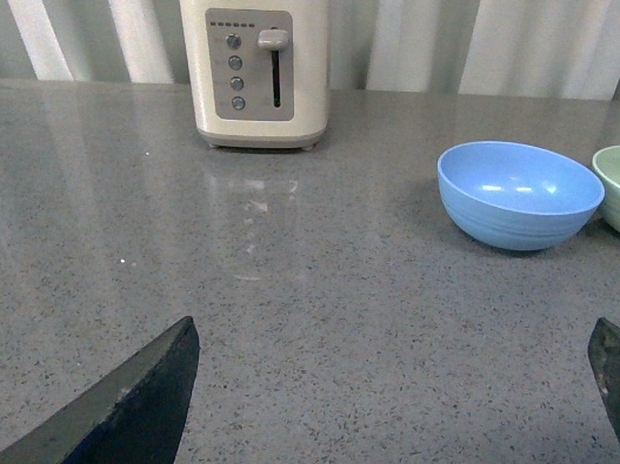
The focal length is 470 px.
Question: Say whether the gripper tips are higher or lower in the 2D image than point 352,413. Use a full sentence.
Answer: In the 2D image, the gripper tips appear higher than point 352,413.

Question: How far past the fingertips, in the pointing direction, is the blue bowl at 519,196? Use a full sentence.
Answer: Counting only the direction the gripper points, the blue bowl at 519,196 is ahead of the jaw tips by 32.1 centimetres.

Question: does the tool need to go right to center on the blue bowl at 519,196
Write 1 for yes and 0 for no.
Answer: 1

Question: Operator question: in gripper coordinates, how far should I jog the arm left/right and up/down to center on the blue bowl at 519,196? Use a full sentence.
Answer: Aligning the claw with the blue bowl at 519,196 in the gripper's frame takes 15.4 centimetres right and 11.8 centimetres down.

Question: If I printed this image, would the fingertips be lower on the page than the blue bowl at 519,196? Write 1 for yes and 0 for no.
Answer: 1.

